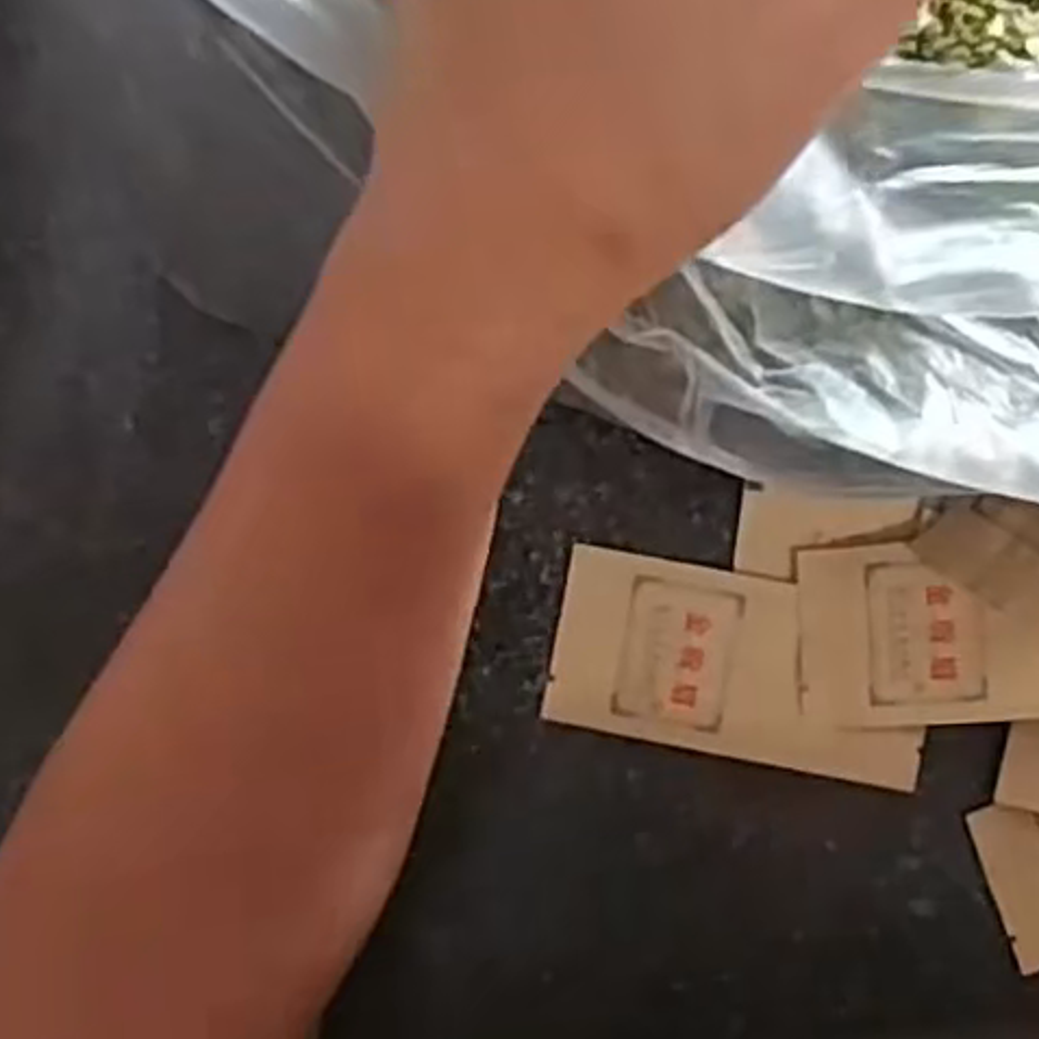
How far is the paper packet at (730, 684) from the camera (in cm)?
38.1
